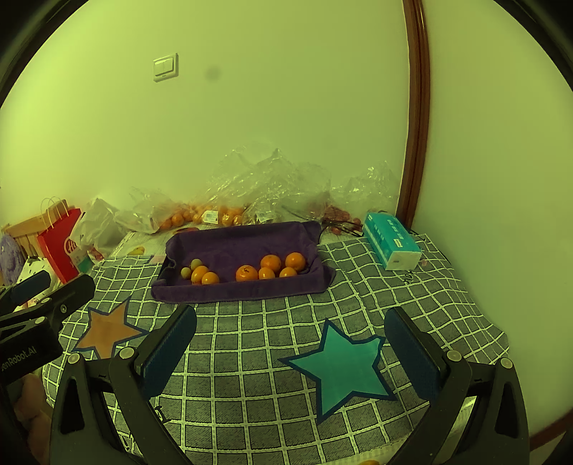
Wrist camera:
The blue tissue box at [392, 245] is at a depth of 43 centimetres.
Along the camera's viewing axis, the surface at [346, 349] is 30 centimetres out.
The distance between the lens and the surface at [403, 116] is 57 centimetres.
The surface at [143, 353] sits 6 centimetres from the camera.
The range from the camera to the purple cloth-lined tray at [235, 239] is 55 centimetres.
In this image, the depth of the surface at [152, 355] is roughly 6 centimetres.
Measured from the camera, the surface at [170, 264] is 43 centimetres away.
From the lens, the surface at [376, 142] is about 62 centimetres away.
